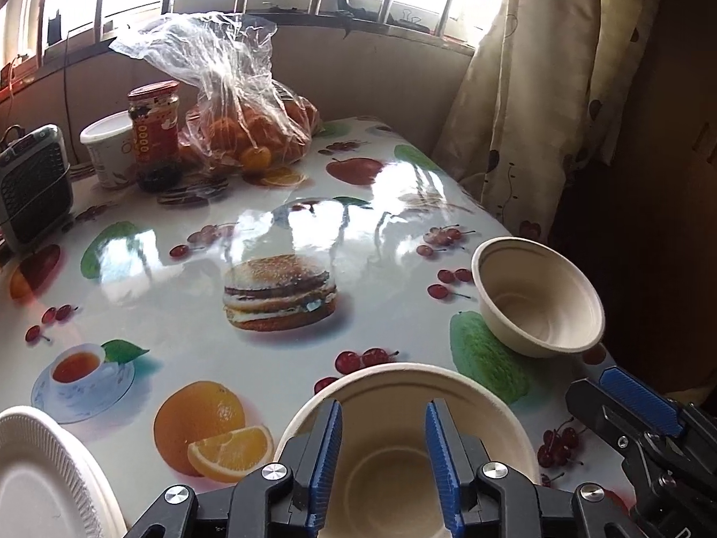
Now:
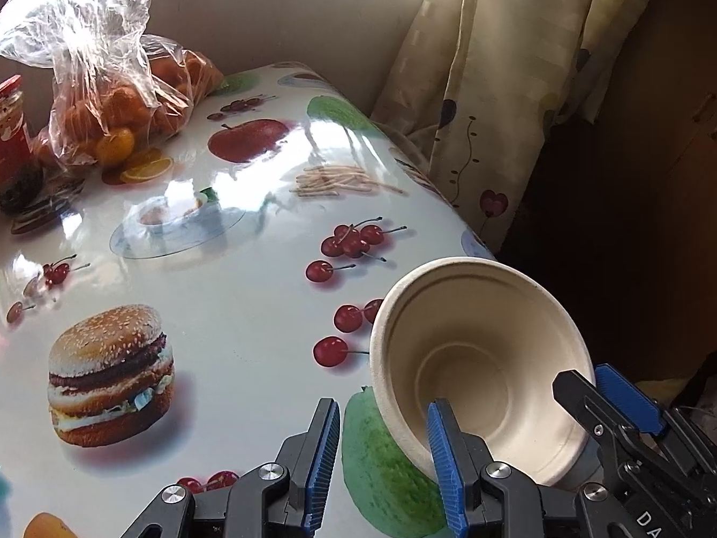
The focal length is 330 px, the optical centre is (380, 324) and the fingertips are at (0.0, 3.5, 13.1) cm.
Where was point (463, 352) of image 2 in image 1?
[516, 299]
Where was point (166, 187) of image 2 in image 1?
[302, 193]
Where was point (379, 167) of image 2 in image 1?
[452, 196]
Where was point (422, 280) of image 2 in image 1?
[493, 246]
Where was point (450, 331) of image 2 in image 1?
[506, 284]
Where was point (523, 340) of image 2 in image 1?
[557, 292]
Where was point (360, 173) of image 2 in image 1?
[441, 198]
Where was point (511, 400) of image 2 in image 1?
[552, 330]
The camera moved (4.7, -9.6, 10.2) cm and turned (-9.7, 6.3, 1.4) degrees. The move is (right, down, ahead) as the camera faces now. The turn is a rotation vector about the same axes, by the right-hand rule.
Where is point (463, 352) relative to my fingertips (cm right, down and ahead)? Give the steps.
In image 1: (516, 299)
Lens distortion: small
Corrected for the turn = (516, 299) rotated by (9.7, -6.3, -1.4) degrees = (477, 241)
Disparity in y = 241 − 352 = -111 px
Pixels from centre = 241 − 324 = -83 px
Depth = (focal length × move down − pixels from centre × move ahead) ÷ disparity = (330 × (-9.6) − (-83) × 10.2) ÷ (-111) = (-3168 − (-846.6)) ÷ (-111) = -2321.4 ÷ (-111) = 20.9 cm
Right of the camera = (x − centre x) × depth ÷ focal length = (463 − 380) × 20.9 ÷ 330 = 5.3 cm
Down from the camera = (y − centre y) × depth ÷ focal length = (352 − 324) × 20.9 ÷ 330 = 1.8 cm
Offset = (right, down, depth) − fingertips = (5.3, 1.8, 20.9) − (0.0, 3.5, 13.1) = (5.3, -1.7, 7.8) cm
Is that point where the fingertips would close? no
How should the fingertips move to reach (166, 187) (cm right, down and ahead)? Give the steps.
In image 1: (302, 193)
Lens distortion: too large to triangulate
Depth ≈ 21.4 cm
Right of the camera ≈ -17.8 cm
Down from the camera ≈ -11.4 cm
Offset = (right, down, depth) − fingertips = (-17.8, -11.4, 21.4) − (0.0, 3.5, 13.1) = (-17.8, -14.9, 8.3) cm
Is that point where the fingertips would close? no
